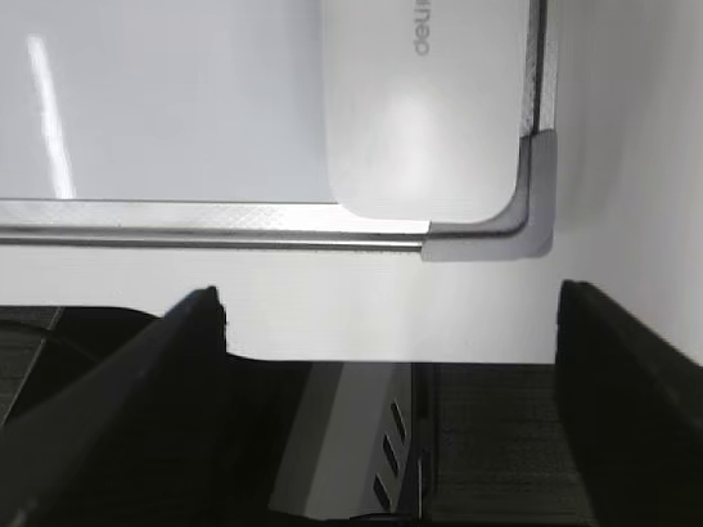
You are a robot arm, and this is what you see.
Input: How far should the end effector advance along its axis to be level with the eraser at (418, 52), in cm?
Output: 11.1 centimetres
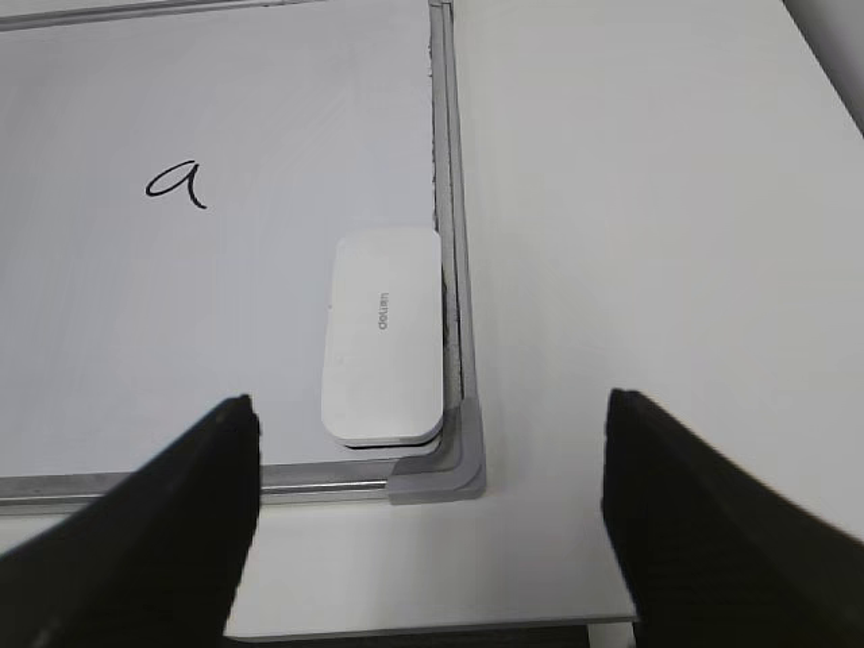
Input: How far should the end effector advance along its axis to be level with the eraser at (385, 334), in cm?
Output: 21.2 centimetres
